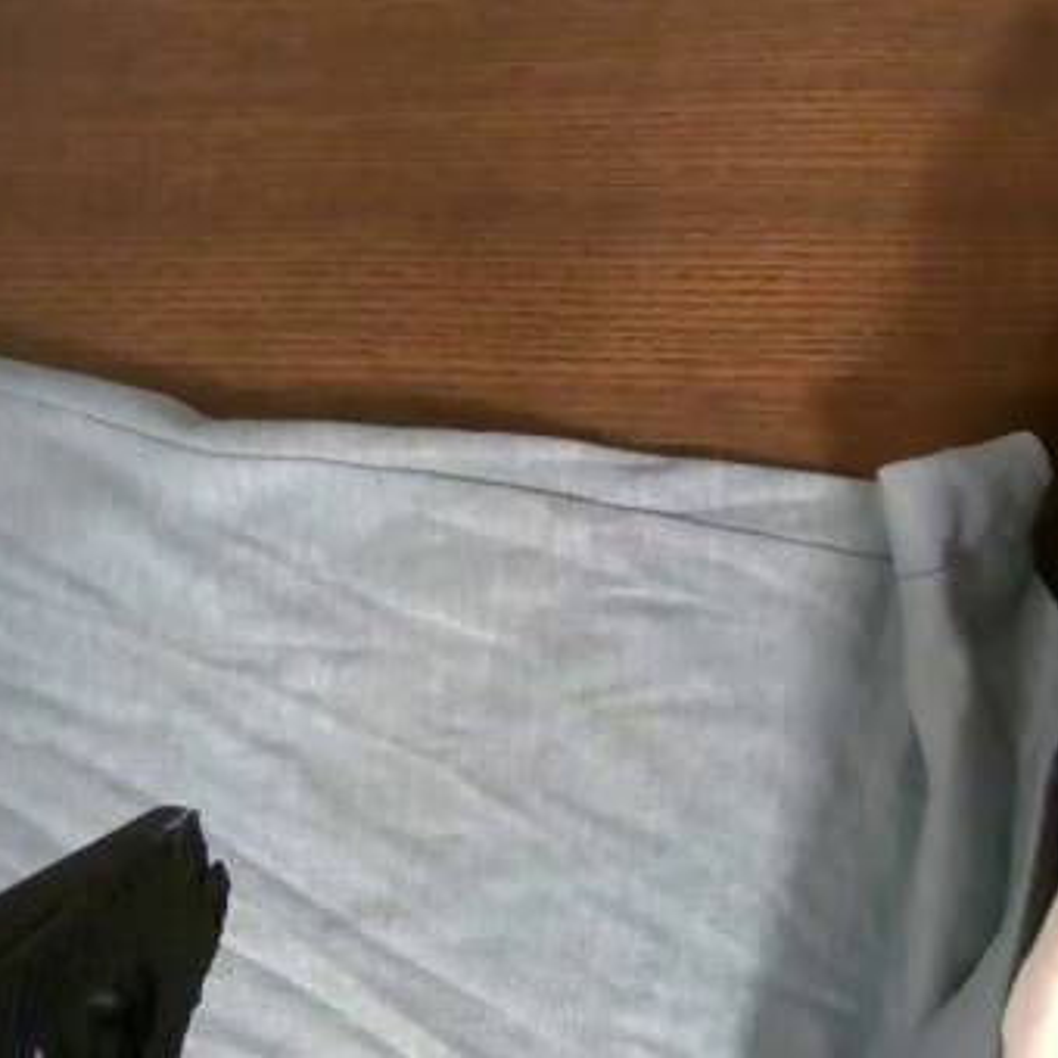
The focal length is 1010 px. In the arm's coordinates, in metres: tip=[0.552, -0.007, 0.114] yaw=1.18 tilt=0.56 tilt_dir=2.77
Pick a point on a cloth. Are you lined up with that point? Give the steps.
Cloth: pixel (592, 711)
Going straight down, the gripper lands at: (658, 735)
Gap right in the image ≈ -0.014 m
Gap up in the image ≈ 0.005 m
Image right, in the arm's axes = (cos(yaw), sin(yaw)) = (cos(1.18), sin(1.18)) = (0.381, 0.925)
Image up, in the arm's axes = (-sin(yaw), cos(yaw)) = (-0.925, 0.381)
Move = gap right × image right + gap up × image up = -0.014 × (0.381, 0.925) + 0.005 × (-0.925, 0.381) = (-0.010, -0.011) m
Goal = tip + move = (0.552, -0.007) + (-0.010, -0.011) = (0.542, -0.018) m
Length of the move = √((-0.010)² + (-0.011)²) = 0.015 m
Lined up (within 0.02 m)? 0.015 < 0.02, so yes
